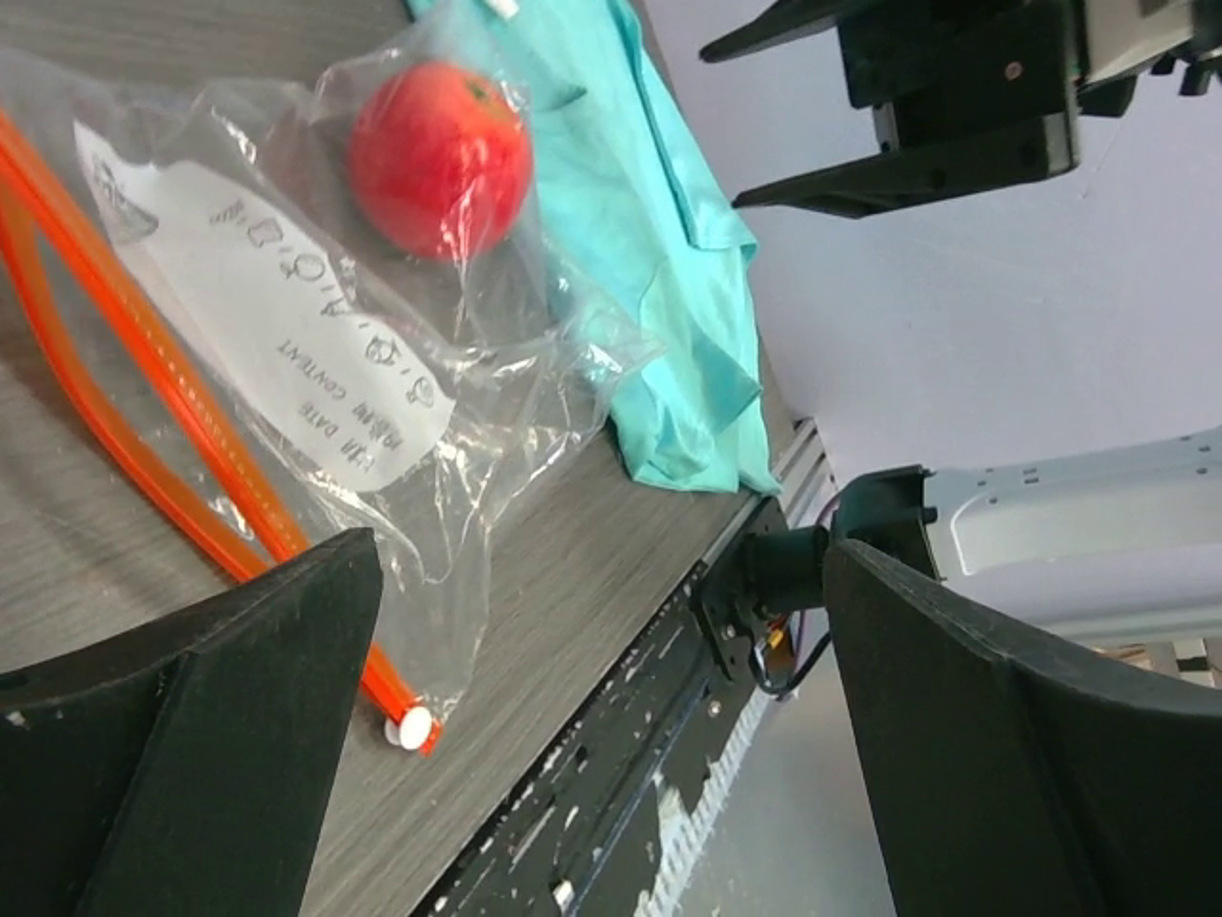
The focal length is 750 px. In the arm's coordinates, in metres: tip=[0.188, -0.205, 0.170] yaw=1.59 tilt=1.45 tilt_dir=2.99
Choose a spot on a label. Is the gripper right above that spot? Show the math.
Label: pixel (235, 276)
Where the gripper would land: (180, 649)
Gap right in the image ~ -0.038 m (as if seen from straight overhead; perspective puts the point's pixel right of the landing spot)
Gap up in the image ~ 0.097 m
Image right, in the arm's axes = (cos(yaw), sin(yaw)) = (cos(1.59), sin(1.59)) = (-0.019, 1.000)
Image up, in the arm's axes = (-sin(yaw), cos(yaw)) = (-1.000, -0.019)
Move = gap right * image right + gap up * image up = -0.038 * (-0.019, 1.000) + 0.097 * (-1.000, -0.019) = (-0.096, -0.040) m
New position = tip + move = (0.188, -0.205) + (-0.096, -0.040) = (0.092, -0.245) m
Distance to move = sqrt((-0.096)**2 + (-0.040)**2) = 0.104 m
Lined up (within 0.02 m)? 0.104 >= 0.02, so no
